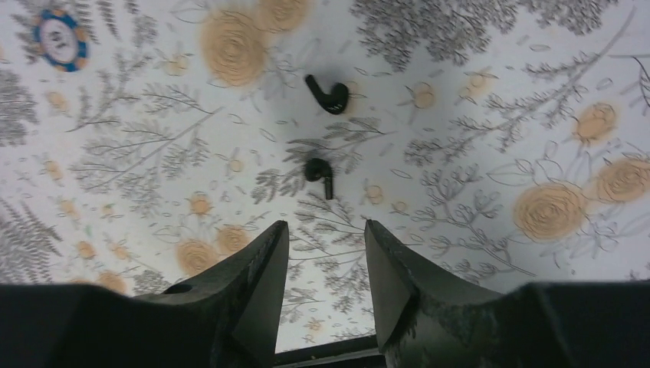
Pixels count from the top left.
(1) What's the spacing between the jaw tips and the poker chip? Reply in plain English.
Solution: The straight-line distance between the gripper tips and the poker chip is 23.6 cm.
